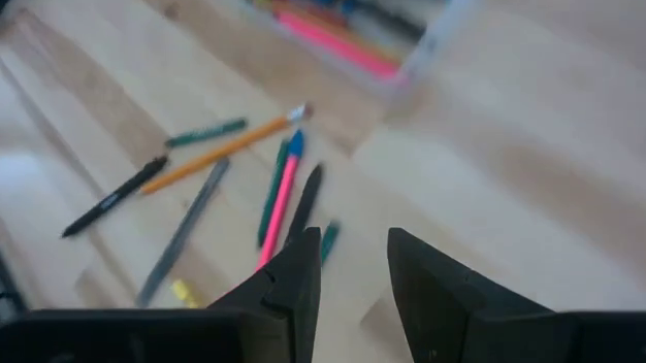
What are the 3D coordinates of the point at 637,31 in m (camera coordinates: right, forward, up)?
(0.198, 0.210, 0.094)

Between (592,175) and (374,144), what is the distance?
0.14 m

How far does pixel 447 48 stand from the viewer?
24.8cm

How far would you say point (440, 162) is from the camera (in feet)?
0.77

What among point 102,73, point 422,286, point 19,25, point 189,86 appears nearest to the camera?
point 422,286

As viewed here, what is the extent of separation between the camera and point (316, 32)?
0.28 metres

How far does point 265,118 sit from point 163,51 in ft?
0.50

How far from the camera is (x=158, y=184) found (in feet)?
1.02

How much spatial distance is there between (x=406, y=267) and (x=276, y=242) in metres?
0.19

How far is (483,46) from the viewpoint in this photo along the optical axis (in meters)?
0.24

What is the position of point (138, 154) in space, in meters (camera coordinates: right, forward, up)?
(-0.182, 0.330, 0.027)

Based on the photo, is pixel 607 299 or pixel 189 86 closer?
pixel 607 299

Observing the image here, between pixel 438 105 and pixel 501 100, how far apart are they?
0.04 m

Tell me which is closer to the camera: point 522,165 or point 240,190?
point 522,165

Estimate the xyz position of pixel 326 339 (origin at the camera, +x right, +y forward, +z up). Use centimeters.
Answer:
(0.2, 23.7, -11.2)

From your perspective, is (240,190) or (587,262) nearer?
(587,262)

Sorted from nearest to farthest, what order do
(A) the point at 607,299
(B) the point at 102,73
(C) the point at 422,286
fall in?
(C) the point at 422,286
(A) the point at 607,299
(B) the point at 102,73

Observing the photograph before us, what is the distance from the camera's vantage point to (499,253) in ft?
0.69

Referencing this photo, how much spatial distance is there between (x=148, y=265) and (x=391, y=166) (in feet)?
0.76

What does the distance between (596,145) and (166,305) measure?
1.115ft

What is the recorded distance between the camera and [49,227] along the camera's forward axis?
35.3 cm

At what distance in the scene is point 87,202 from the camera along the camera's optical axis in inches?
13.43

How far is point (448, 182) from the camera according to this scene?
0.755 feet
